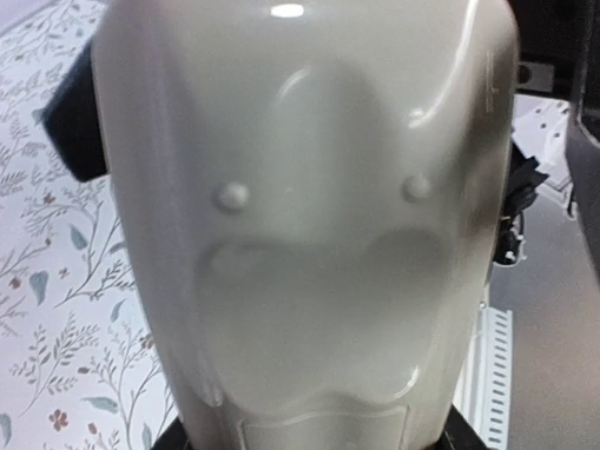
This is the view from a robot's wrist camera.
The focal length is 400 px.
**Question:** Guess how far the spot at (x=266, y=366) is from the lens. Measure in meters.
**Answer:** 0.057 m

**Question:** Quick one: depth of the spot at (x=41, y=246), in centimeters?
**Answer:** 33.1 cm

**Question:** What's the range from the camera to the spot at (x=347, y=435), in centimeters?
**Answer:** 6.3 cm

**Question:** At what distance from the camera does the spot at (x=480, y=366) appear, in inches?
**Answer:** 15.6 in

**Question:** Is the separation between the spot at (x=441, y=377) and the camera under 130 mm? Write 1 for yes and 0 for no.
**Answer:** 1

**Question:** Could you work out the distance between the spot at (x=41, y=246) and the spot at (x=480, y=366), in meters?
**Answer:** 0.469 m

